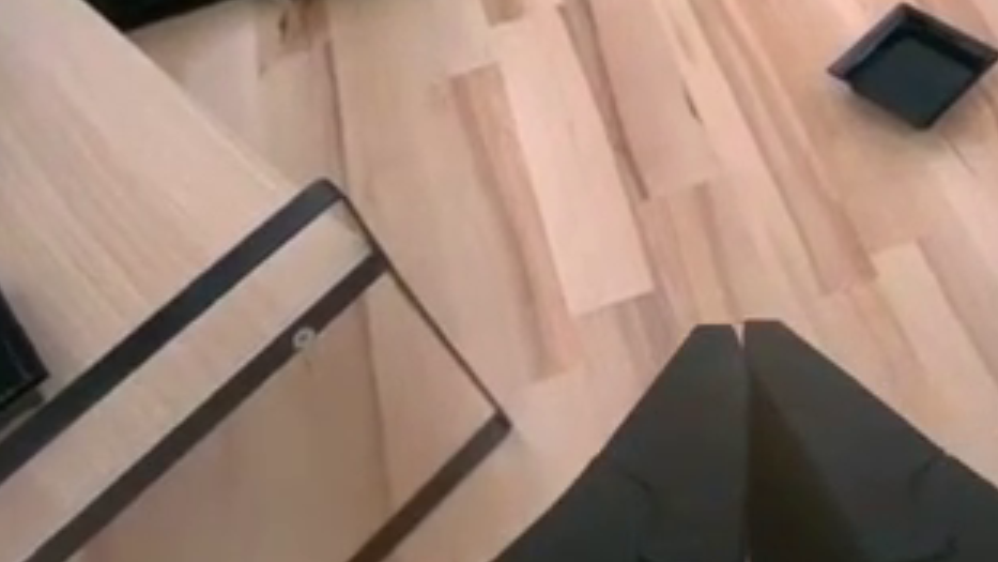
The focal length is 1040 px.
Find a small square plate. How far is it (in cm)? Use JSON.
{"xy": [919, 59], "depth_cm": 53.1}
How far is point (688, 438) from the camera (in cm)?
7.7
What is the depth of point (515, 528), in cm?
42.3
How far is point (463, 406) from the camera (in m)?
0.460
